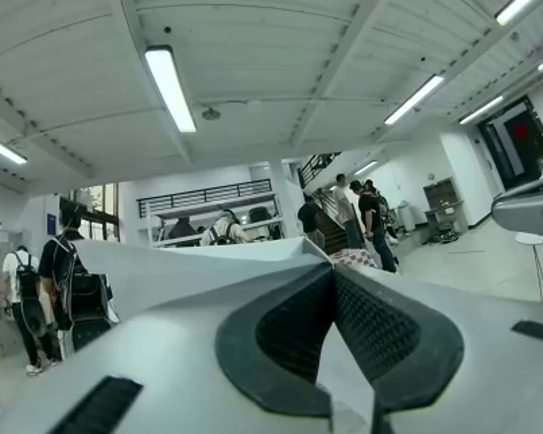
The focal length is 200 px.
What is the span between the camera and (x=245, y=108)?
2500mm

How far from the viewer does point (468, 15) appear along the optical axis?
803 mm

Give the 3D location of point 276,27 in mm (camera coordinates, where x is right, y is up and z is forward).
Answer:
(-57, 1605, 1309)

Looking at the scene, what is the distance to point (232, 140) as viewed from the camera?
11.021 feet

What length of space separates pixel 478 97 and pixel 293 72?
4.401 meters

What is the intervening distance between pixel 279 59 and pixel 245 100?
0.725 meters

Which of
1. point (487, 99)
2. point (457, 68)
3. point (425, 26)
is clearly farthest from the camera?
point (487, 99)

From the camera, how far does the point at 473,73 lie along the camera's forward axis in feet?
5.813

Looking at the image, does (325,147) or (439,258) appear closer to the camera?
(439,258)

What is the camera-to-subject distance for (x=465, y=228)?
10.758 ft

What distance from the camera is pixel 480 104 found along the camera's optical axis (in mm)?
2475

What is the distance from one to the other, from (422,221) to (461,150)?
211.5 cm

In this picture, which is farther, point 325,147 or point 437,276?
point 325,147

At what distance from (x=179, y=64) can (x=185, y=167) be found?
83.90 inches

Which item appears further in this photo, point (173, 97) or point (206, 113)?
point (206, 113)

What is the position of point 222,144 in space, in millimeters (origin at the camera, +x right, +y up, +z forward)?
(-880, 1210, 3454)

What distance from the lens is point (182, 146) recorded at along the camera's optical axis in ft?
9.548

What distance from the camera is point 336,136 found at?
383.0cm

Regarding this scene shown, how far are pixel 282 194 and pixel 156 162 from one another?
2289 mm

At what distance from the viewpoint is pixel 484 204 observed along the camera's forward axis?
323.1cm

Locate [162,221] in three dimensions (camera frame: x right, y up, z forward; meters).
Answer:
(-1.808, -0.128, 3.420)

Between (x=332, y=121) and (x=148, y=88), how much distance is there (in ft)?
9.069

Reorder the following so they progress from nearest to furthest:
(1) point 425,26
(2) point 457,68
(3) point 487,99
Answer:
(1) point 425,26
(2) point 457,68
(3) point 487,99
